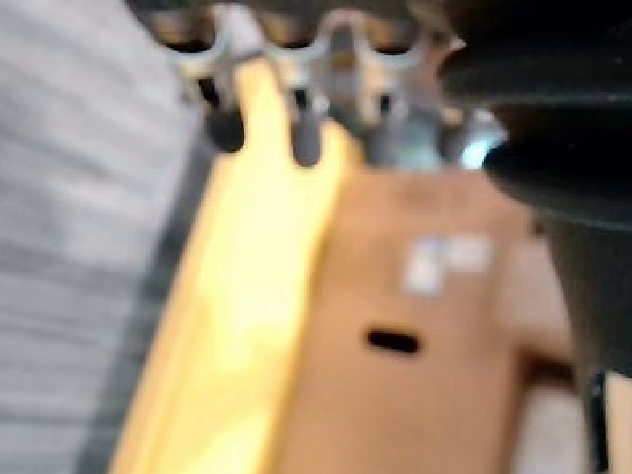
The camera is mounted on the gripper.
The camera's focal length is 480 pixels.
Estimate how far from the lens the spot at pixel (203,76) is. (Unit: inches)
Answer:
5.3 in
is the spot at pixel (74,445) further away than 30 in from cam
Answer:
No
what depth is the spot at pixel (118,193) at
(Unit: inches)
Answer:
25.1 in
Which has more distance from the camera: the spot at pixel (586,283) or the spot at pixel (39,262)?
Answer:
The spot at pixel (39,262)
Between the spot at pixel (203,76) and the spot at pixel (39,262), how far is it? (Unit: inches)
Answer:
20.9 in
